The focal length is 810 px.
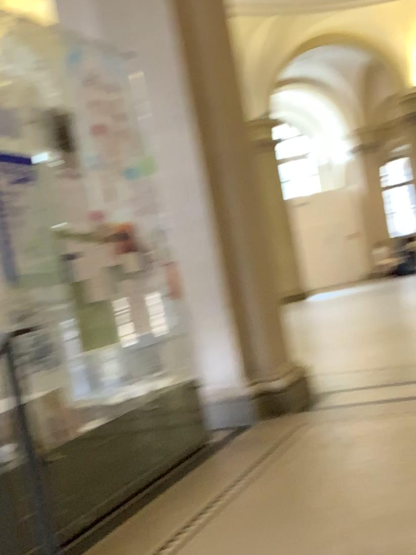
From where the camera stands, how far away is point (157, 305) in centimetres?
493

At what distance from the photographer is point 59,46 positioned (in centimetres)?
428

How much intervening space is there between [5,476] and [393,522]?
152 centimetres

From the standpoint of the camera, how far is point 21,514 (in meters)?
3.21

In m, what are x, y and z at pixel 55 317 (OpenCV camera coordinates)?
(-0.71, 0.19, 3.80)

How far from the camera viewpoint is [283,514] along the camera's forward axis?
129 inches

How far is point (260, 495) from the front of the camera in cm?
363

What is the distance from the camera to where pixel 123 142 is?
4830 mm

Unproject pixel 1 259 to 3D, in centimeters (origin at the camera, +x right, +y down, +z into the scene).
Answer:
(-87, -7, 349)

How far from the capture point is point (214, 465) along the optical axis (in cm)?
439

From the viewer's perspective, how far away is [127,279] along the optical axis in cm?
459

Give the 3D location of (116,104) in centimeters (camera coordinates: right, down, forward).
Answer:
(-53, -99, 480)

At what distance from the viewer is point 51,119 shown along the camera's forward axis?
4.08 m
